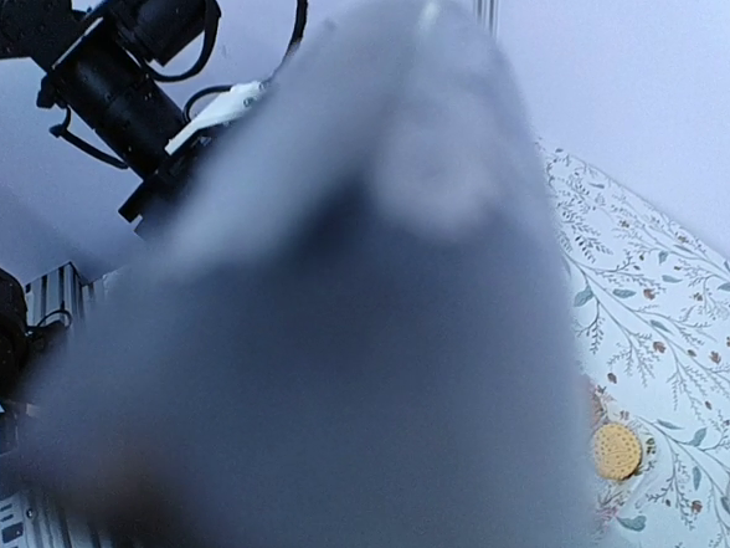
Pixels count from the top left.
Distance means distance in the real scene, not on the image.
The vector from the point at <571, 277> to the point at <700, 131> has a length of 282 millimetres.
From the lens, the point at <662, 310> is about 382 millimetres away.
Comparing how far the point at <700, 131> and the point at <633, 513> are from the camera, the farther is the point at <700, 131>.
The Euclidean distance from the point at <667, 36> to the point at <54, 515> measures 839 millimetres.
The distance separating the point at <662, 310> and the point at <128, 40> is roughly 545 millimetres.
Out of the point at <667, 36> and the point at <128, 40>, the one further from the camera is the point at <667, 36>.
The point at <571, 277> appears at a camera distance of 426 millimetres.
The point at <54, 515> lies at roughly 253 millimetres from the camera.
